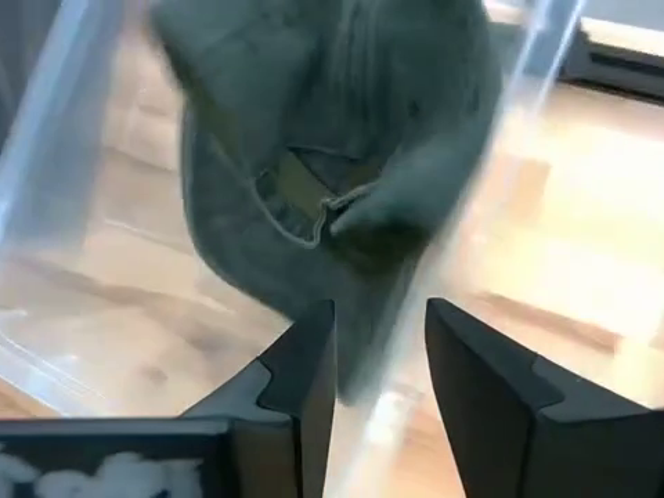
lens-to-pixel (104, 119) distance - 358 mm
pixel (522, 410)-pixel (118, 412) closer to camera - pixel (522, 410)
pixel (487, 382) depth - 71 mm
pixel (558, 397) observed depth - 61 mm
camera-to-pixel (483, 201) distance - 289 mm
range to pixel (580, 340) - 271 mm
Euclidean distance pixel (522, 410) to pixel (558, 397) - 5 mm
